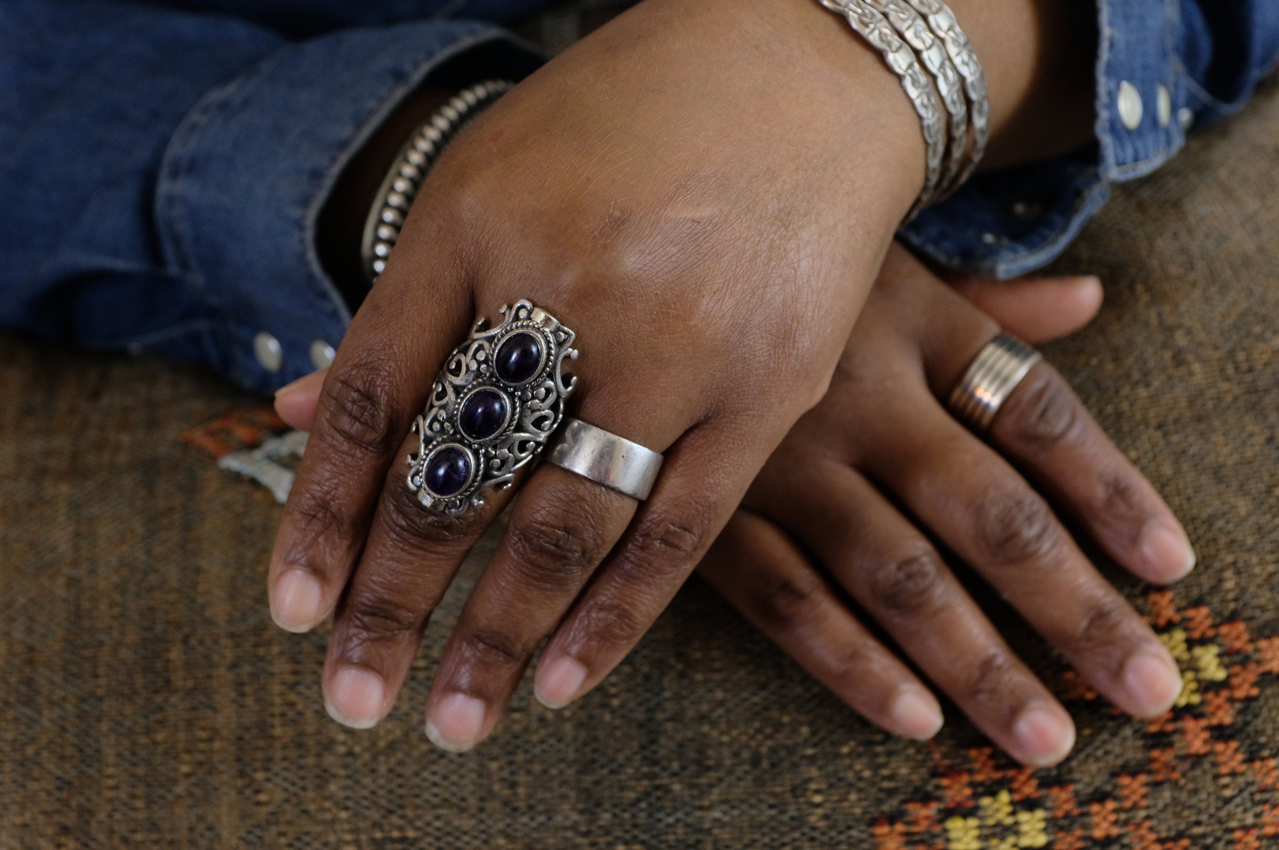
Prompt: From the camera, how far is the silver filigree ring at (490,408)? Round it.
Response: 0.28 meters

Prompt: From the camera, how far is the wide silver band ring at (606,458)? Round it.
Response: 0.28 meters

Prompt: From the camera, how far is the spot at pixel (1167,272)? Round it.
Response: 0.37 meters

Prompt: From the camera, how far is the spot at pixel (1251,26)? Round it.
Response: 0.39 meters

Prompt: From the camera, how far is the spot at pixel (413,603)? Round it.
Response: 0.30 meters

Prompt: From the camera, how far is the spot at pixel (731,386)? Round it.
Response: 0.29 meters

